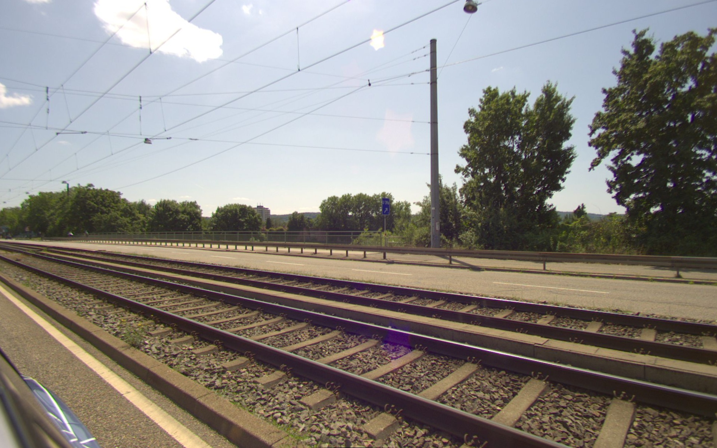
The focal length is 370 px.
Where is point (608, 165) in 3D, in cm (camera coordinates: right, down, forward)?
(1174, -255, 1712)

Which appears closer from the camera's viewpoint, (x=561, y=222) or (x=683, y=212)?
(x=683, y=212)

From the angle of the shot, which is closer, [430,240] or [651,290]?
[651,290]

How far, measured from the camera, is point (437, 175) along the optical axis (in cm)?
2215

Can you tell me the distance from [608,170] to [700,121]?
499 cm

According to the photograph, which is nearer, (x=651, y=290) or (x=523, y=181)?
(x=651, y=290)

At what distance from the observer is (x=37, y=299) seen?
7.45m

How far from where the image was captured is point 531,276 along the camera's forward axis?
13.5 metres

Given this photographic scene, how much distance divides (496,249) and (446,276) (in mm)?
7396

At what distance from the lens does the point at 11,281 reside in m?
10.3

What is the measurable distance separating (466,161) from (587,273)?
44.4 feet

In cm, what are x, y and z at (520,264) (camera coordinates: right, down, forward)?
(759, 185, 1690)

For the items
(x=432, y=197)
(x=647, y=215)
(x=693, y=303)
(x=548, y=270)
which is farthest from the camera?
(x=432, y=197)

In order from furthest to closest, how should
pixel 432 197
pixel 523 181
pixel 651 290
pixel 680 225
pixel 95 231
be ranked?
pixel 95 231, pixel 432 197, pixel 523 181, pixel 680 225, pixel 651 290

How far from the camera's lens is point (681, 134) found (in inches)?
631

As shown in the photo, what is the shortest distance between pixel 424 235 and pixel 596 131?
10.5 metres

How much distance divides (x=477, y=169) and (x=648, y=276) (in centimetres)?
1270

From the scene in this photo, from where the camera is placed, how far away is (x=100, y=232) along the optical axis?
73.6 m

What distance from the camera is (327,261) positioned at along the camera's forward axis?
21.0 m

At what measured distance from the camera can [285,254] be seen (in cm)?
2474

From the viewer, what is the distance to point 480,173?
22.6 meters

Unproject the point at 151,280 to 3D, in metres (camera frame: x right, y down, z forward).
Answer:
(-5.46, 1.53, 10.08)

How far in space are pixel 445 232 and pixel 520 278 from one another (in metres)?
11.2
